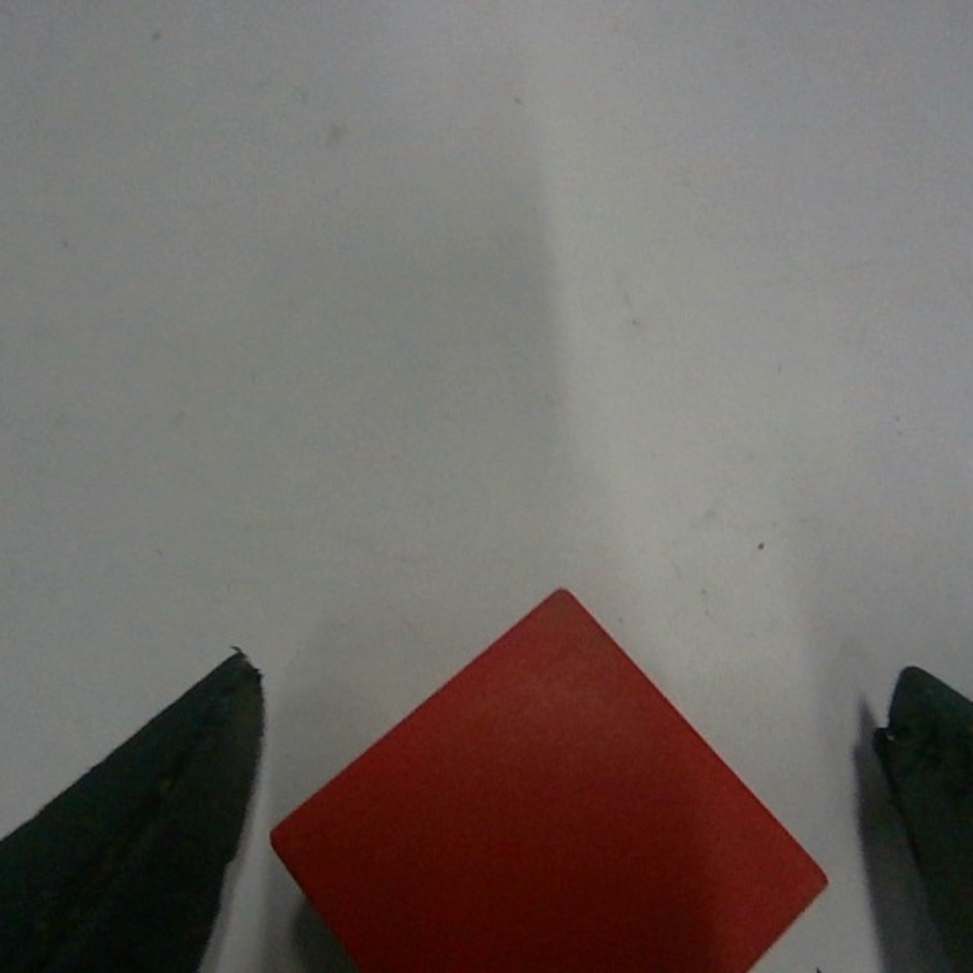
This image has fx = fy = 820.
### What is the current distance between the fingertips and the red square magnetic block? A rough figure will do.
1 in

